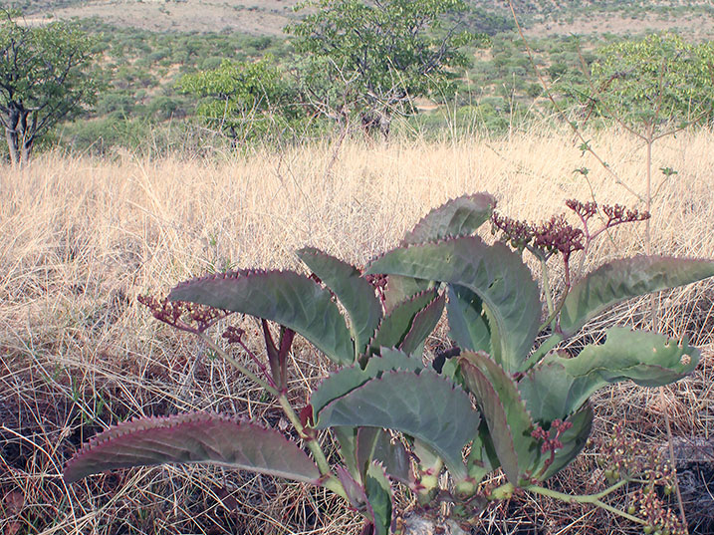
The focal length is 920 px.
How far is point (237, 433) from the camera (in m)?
0.60
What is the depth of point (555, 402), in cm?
64.9
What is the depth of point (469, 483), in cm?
63.9
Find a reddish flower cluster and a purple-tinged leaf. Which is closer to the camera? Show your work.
Reddish flower cluster: pixel (563, 229), depth ≈ 70.3 cm
Purple-tinged leaf: pixel (192, 446), depth ≈ 59.4 cm
Comparison: 59.4 < 70.3
Answer: purple-tinged leaf
